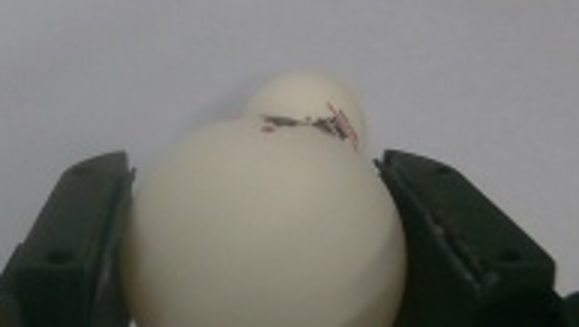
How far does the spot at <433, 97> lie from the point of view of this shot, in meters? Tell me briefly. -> Close to 0.263 metres.
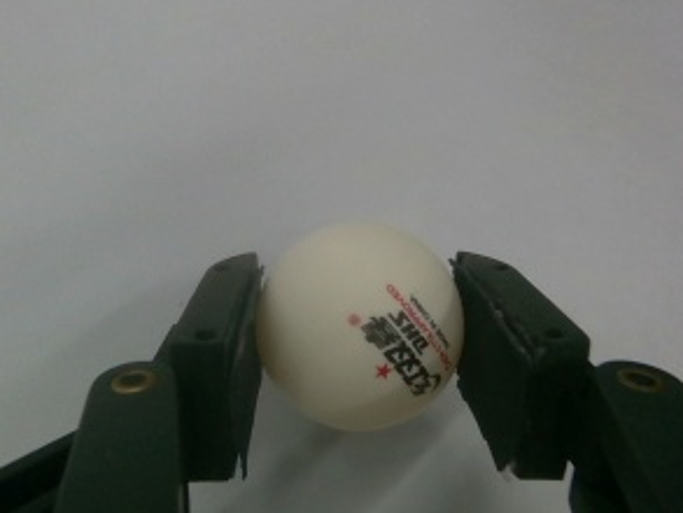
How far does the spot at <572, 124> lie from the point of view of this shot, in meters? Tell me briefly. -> Close to 0.186 metres.
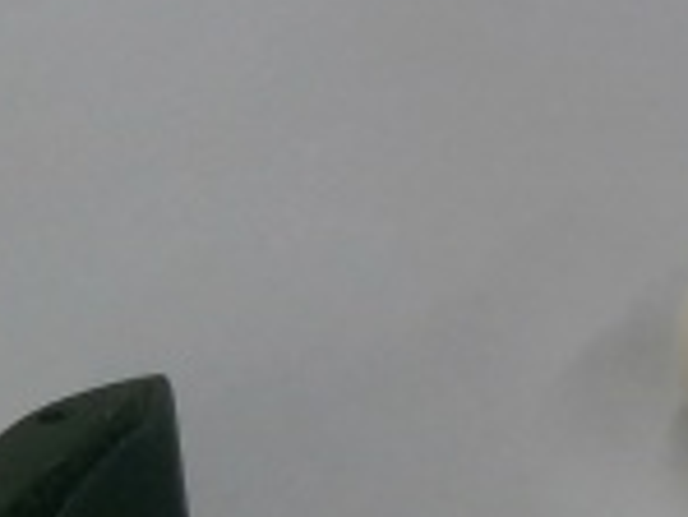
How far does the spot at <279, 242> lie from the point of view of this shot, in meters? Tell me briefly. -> Close to 0.206 metres.
